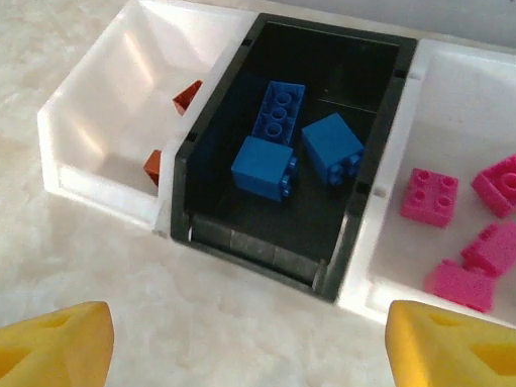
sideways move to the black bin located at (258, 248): Right by 0.7 centimeters
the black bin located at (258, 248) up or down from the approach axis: Down
